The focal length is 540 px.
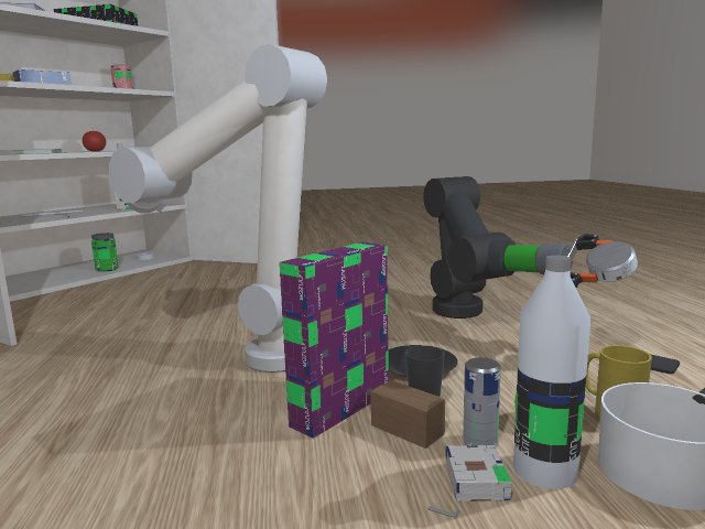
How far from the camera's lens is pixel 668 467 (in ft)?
2.212

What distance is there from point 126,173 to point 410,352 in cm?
63.6

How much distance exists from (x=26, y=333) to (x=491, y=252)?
3.902 feet

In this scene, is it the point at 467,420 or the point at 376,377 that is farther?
the point at 376,377

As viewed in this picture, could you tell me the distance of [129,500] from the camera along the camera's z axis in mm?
725

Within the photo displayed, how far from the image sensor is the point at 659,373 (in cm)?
106.8

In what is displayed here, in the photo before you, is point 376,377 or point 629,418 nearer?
point 629,418

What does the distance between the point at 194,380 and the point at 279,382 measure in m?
0.176

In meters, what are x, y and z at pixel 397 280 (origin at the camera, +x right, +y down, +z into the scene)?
(0.152, 0.054, 1.823)

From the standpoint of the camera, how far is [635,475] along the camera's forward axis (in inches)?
27.71

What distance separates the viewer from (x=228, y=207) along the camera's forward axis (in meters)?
2.110

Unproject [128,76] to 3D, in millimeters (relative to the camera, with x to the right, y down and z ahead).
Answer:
(-881, -738, 2108)

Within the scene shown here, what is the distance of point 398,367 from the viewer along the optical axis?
1.116 meters

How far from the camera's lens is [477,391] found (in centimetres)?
79.5

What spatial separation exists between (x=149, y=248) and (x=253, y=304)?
1.464m

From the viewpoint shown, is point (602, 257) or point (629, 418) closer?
point (629, 418)

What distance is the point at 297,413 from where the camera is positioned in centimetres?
87.8

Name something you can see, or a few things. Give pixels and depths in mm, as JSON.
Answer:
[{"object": "box", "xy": [334, 333], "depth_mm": 870}, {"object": "bottle", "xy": [551, 380], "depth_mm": 693}, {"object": "can", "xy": [481, 401], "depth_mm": 796}, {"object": "block", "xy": [408, 413], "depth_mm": 838}]
